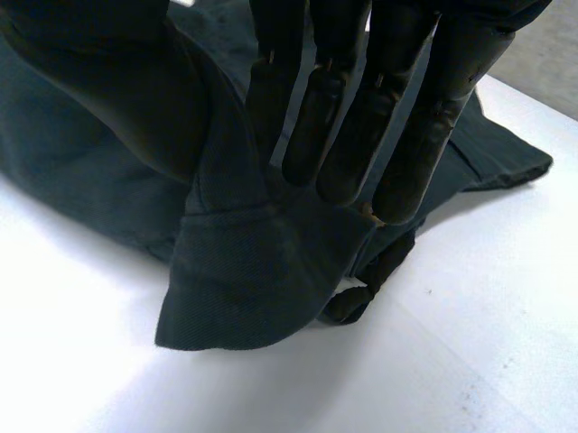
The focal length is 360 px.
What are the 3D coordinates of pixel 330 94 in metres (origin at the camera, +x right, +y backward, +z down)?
(0.016, -0.128, -0.043)

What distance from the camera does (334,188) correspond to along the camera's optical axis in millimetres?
124

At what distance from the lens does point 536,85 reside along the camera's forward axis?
55.2 centimetres

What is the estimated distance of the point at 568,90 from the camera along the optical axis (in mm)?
527

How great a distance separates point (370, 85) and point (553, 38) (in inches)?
22.84

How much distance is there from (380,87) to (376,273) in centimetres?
11.5

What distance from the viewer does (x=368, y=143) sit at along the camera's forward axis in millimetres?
121

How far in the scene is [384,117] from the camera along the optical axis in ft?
0.40

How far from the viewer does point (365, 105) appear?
0.394ft

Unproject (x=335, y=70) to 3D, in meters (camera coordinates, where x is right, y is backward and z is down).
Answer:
(0.018, -0.127, -0.051)

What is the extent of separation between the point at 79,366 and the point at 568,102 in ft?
2.24

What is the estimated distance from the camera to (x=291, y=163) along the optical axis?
0.445 ft

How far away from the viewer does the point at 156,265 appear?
0.18 meters

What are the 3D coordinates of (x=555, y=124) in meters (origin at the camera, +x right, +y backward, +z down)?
(0.383, -0.500, -0.126)

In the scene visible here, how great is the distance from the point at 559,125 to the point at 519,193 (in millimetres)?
301

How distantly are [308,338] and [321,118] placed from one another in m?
0.10

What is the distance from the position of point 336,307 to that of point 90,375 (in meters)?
0.11

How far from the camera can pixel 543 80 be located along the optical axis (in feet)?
1.78
